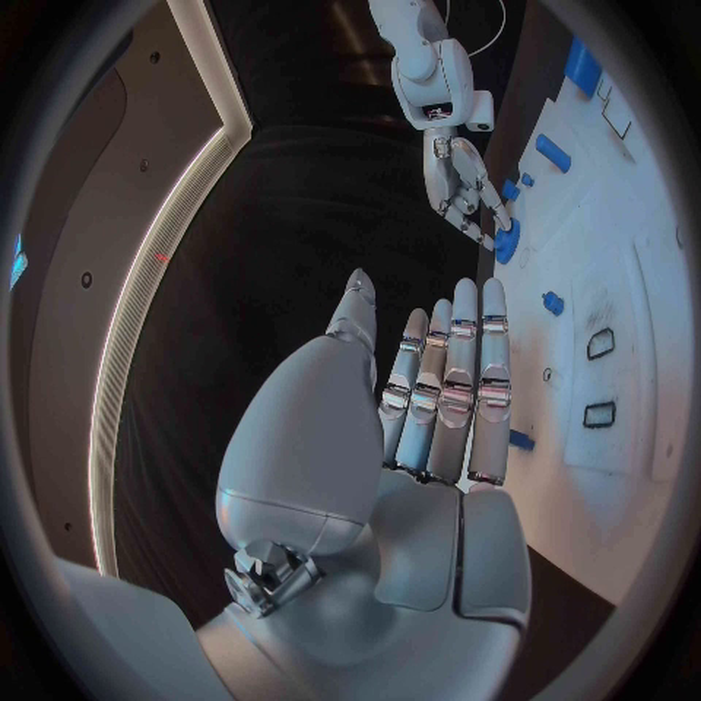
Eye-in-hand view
true distance the spot at 284,219 to the spot at 213,304: 44 centimeters
true distance the spot at 219,254 to the spot at 357,154: 77 centimeters
true distance the spot at 387,171 to the spot at 225,251: 81 centimeters
camera-to-spot at 219,254 distance: 78 centimeters
depth of the spot at 213,304: 75 centimeters
